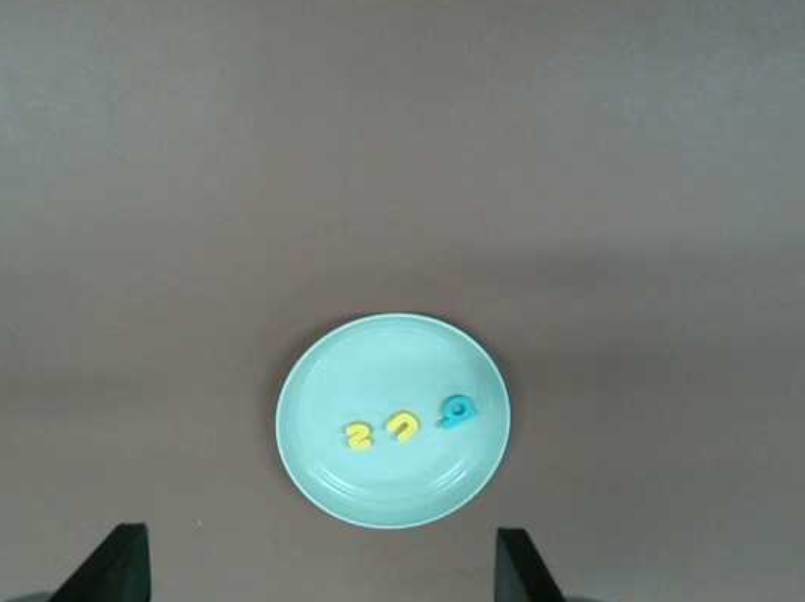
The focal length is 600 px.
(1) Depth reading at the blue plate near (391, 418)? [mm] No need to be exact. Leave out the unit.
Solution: 517
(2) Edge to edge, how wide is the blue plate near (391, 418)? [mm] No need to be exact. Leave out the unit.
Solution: 197
